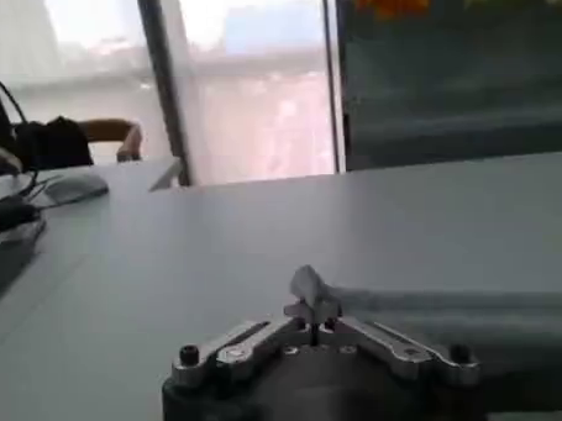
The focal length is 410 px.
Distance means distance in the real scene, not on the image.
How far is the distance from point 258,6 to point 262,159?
0.608 metres

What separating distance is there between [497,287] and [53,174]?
832 mm

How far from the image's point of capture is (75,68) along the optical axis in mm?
1736

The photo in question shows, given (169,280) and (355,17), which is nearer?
(169,280)

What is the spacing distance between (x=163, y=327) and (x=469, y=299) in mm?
247

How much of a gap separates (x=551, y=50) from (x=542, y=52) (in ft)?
0.090

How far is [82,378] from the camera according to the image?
0.297m

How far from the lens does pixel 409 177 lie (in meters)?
0.581

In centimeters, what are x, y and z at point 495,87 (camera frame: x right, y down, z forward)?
(74.1, -42.6, 138.5)

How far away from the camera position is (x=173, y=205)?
0.596 meters

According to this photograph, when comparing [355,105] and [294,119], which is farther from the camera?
[294,119]

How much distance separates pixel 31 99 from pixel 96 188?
1.458m

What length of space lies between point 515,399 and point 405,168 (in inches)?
16.81

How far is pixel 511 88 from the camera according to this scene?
133.4cm

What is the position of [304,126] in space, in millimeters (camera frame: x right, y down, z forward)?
(99, -353, 1716)

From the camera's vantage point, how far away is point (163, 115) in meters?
1.751

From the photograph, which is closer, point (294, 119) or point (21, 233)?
point (21, 233)

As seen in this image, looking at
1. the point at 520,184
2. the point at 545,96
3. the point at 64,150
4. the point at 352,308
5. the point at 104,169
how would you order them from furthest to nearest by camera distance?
the point at 64,150
the point at 545,96
the point at 104,169
the point at 520,184
the point at 352,308

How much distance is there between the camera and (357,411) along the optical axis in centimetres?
11.6

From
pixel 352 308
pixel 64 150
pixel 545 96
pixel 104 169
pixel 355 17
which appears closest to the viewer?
pixel 352 308

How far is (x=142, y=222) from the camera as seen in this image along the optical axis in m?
0.549

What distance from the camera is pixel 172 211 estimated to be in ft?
1.877

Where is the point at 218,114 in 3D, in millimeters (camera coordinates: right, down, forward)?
(-268, -410, 1740)
